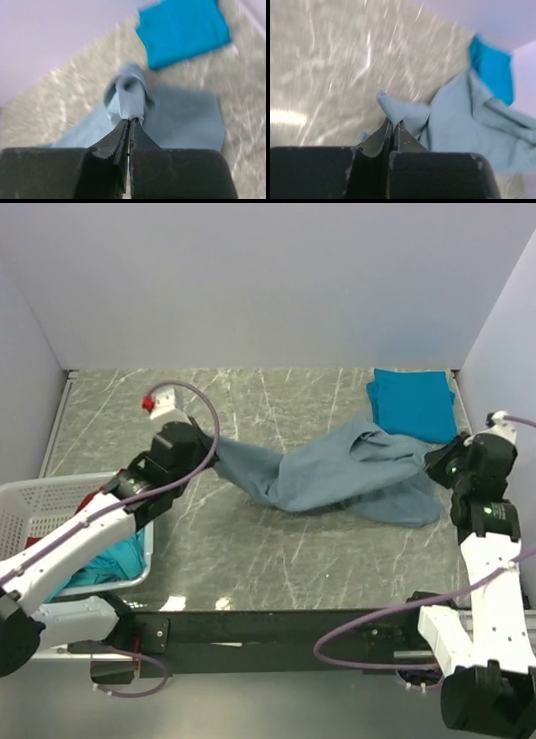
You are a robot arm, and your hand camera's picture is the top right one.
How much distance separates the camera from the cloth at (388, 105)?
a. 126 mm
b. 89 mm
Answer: a. 126 mm
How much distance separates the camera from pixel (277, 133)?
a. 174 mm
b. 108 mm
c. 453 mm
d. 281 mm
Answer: d. 281 mm
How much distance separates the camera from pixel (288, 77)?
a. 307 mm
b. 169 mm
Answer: a. 307 mm
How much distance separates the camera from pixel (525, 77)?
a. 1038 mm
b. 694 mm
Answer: b. 694 mm
